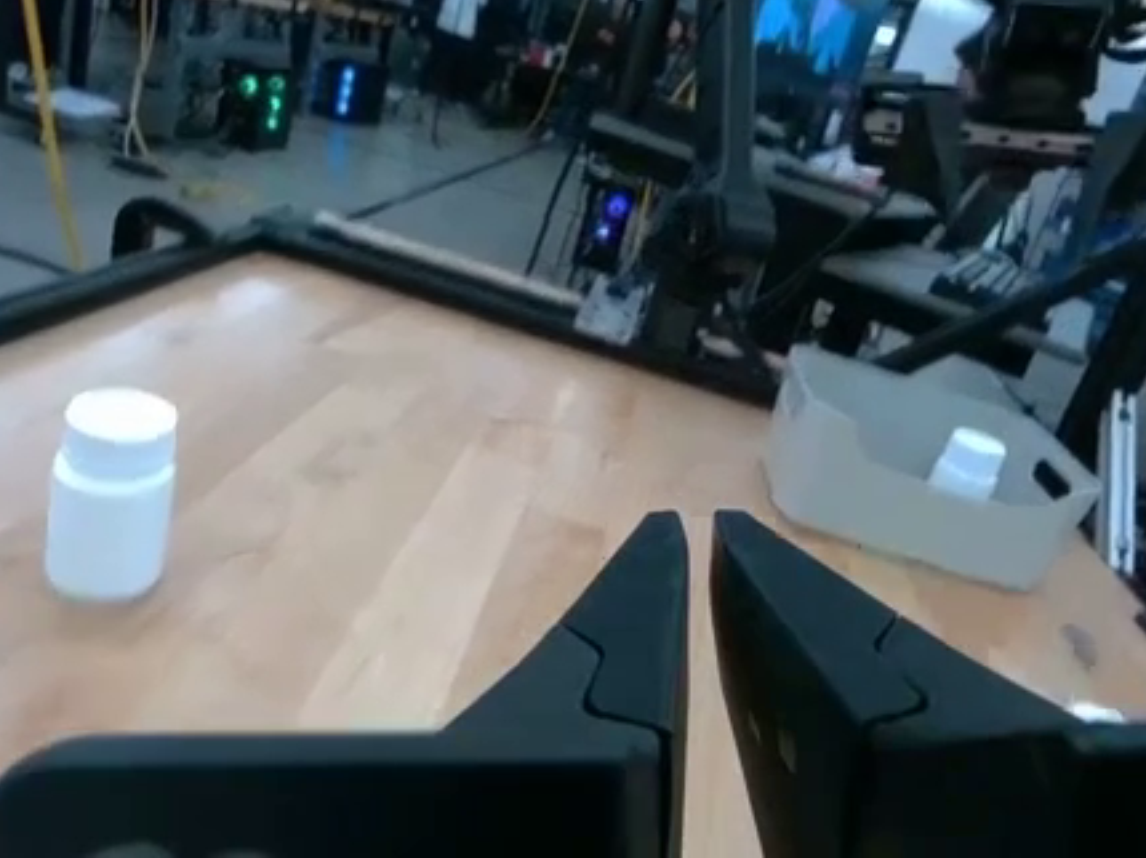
1. What's the distance to the white cap located at (121, 419) from the camera position?
[1] 305 millimeters [2] 164 millimeters [3] 1046 millimeters [4] 565 millimeters
[1]
2. how long is the bottle located at (110, 494) actually, not in the image
[1] 79 millimeters [2] 122 millimeters
[1]
3. Depth of the bottle located at (110, 494) from the viewer?
[1] 303 millimeters [2] 149 millimeters
[1]
